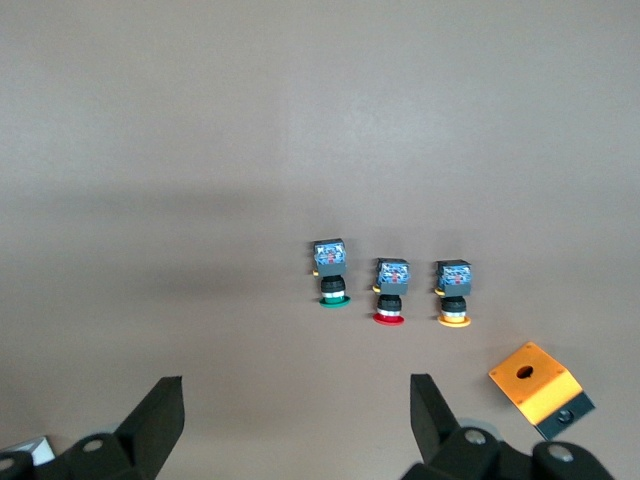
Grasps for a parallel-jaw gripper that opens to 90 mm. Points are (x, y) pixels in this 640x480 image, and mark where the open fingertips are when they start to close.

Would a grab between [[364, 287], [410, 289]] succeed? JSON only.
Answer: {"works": true}

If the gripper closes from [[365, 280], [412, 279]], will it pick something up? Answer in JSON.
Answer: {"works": true}

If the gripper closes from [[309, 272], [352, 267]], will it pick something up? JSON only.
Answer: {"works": true}

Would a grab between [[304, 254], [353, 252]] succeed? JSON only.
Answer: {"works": true}

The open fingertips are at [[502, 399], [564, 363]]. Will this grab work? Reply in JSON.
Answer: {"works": true}

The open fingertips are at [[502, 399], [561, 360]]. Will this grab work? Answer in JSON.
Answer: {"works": true}

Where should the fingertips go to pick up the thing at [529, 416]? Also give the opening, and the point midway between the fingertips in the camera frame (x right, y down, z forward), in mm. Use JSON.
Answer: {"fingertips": [[512, 414], [572, 371]], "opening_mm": 90, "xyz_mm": [271, 187, 472]}

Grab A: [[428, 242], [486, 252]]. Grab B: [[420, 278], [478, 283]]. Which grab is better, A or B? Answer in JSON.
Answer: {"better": "B", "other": "misses"}

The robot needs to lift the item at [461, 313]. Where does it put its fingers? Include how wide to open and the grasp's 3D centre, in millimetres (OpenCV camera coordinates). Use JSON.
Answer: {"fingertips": [[426, 295], [471, 283]], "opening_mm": 58, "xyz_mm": [158, 60, 480]}

